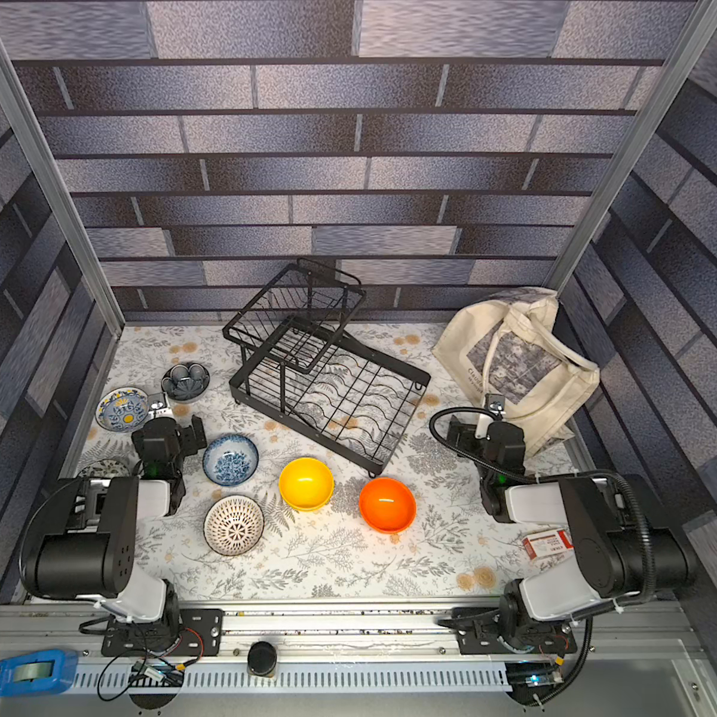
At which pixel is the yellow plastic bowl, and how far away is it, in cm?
(305, 484), 91.0 cm
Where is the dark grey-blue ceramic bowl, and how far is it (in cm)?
(183, 380), 108.2 cm
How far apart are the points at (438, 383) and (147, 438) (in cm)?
72.6
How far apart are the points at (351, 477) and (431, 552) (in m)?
0.212
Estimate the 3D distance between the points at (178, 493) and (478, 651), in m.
0.576
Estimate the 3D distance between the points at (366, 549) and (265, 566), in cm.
19.9
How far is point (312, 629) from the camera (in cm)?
77.0
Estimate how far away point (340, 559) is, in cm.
83.5
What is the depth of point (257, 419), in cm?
103.8
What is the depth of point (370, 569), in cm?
82.5
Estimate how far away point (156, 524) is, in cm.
87.9
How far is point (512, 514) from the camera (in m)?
0.679
